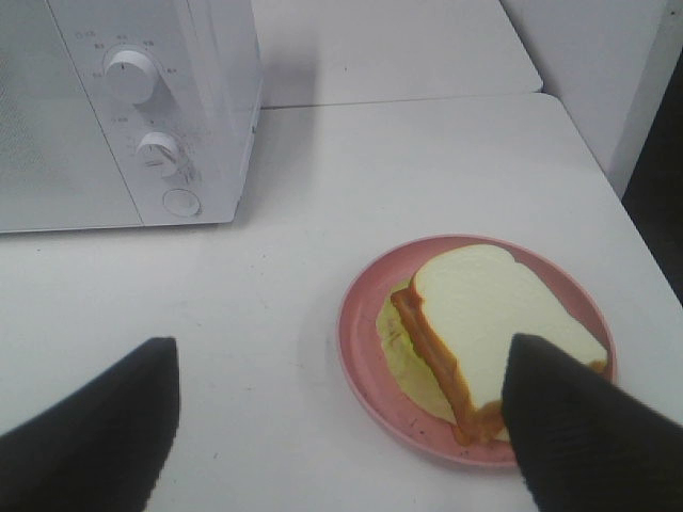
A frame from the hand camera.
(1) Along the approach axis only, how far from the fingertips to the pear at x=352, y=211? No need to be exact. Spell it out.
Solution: no pear in view
